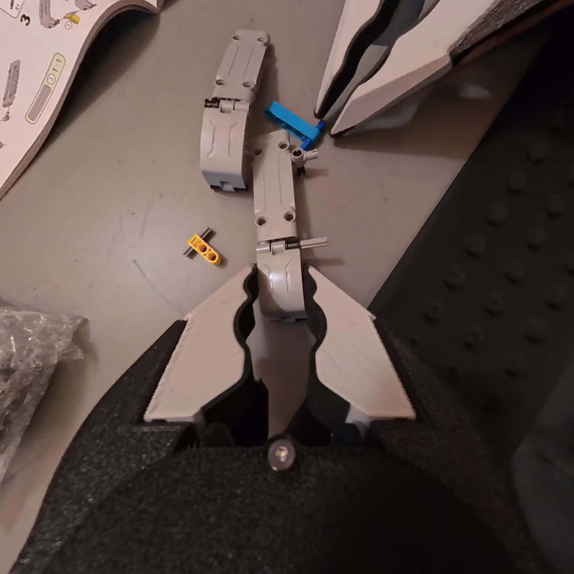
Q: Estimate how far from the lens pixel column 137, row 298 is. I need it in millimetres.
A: 159 millimetres
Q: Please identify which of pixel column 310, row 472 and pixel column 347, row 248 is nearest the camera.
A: pixel column 310, row 472
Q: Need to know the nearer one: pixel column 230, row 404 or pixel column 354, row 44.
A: pixel column 230, row 404
